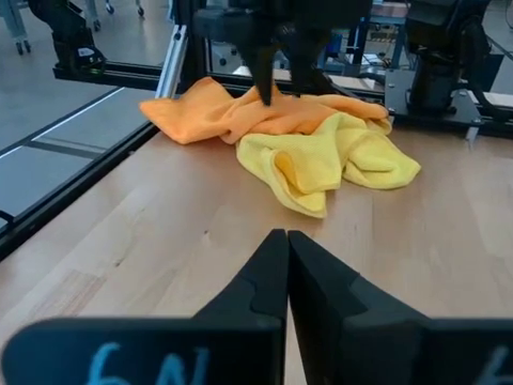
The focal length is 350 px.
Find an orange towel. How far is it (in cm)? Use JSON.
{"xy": [206, 116], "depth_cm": 44.6}
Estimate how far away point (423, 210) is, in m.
0.339
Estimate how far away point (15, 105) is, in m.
2.519
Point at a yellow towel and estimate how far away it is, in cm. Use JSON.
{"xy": [301, 164], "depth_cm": 34.6}
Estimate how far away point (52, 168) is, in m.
1.847
